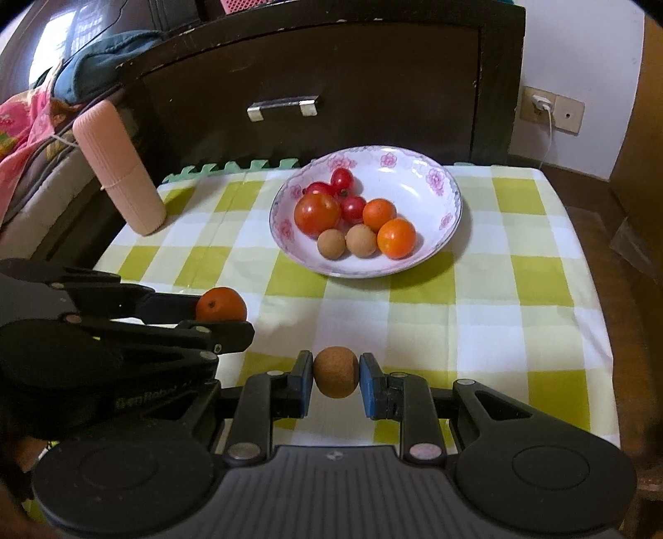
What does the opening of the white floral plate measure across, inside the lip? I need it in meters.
~0.176 metres
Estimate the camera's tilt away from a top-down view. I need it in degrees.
~38 deg
